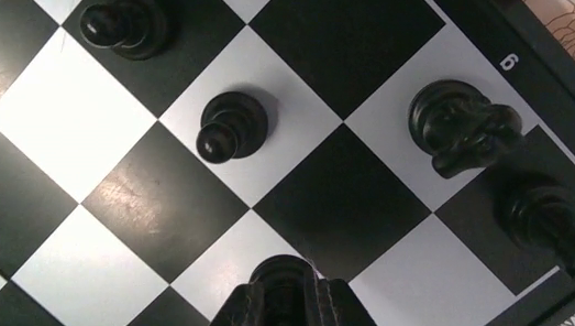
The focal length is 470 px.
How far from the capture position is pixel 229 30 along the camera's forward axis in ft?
0.35

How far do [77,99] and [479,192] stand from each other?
0.10 meters

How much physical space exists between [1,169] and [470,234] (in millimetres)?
120

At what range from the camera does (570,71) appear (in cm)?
10.5

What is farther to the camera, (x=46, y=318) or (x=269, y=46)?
(x=46, y=318)

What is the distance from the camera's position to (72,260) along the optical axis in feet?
0.42

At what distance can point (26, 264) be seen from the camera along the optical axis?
128mm

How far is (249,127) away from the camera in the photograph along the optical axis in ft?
0.34

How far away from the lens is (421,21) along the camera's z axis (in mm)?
104

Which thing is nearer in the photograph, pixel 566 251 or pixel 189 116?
pixel 566 251

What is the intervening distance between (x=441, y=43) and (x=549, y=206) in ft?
0.14

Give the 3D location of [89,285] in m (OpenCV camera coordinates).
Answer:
(-0.054, 0.033, 0.129)

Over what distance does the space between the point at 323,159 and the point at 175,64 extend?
42mm

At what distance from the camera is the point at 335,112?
0.11 meters

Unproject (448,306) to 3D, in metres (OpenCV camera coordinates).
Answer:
(0.041, 0.037, 0.123)

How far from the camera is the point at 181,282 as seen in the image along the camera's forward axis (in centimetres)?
12.6

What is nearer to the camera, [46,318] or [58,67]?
[58,67]

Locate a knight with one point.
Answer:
(460, 129)
